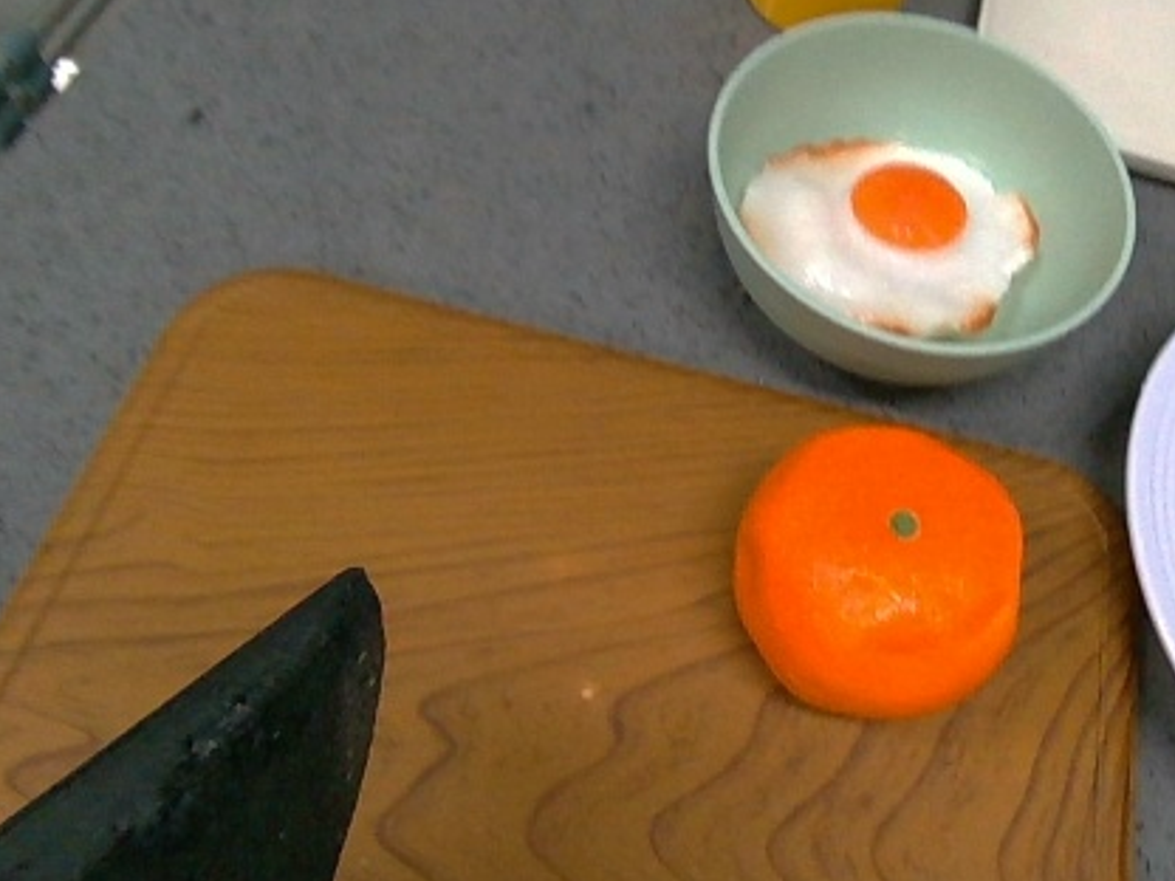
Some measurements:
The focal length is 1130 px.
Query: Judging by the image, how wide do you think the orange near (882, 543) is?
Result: Approximately 7.0 cm.
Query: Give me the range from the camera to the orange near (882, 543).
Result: Approximately 26.5 cm.
